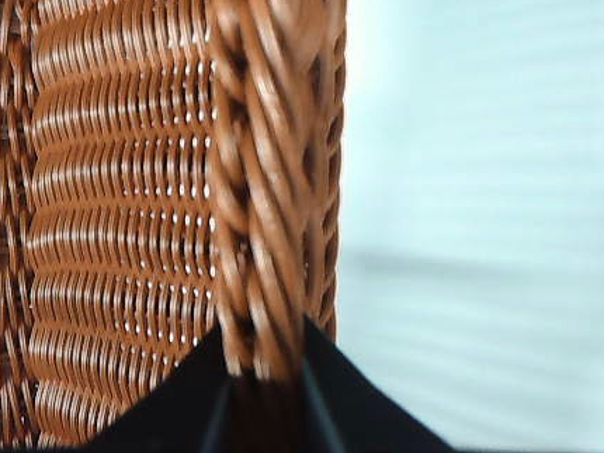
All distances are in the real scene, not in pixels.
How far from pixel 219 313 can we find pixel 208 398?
1.6cm

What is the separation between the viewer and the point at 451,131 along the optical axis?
12.72 inches

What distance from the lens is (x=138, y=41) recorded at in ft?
0.684

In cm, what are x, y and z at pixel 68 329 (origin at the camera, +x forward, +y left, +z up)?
(22.8, 8.5, -3.8)

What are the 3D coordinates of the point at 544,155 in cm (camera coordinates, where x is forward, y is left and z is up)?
(29.2, -10.9, 3.2)

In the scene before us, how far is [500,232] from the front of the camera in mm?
296

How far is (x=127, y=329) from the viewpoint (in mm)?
209

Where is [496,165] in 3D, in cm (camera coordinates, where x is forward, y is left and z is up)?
(30.5, -9.2, 2.9)

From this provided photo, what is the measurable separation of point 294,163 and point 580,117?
0.734ft

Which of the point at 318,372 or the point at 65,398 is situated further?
the point at 65,398

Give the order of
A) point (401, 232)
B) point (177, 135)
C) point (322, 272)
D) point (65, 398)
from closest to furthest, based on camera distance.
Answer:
point (322, 272) → point (177, 135) → point (65, 398) → point (401, 232)

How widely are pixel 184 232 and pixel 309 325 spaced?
0.086m

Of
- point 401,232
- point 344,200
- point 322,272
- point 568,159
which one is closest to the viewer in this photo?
point 322,272

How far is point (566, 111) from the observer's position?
0.953 ft

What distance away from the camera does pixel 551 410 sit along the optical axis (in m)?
0.268

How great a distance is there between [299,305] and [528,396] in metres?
0.201

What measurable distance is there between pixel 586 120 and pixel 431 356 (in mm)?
126

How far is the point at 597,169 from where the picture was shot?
277 mm

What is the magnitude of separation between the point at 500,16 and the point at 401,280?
0.464 ft

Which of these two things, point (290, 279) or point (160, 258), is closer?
point (290, 279)

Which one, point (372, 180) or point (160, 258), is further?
point (372, 180)

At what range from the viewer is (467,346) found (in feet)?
0.966

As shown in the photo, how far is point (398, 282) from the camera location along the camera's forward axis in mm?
323
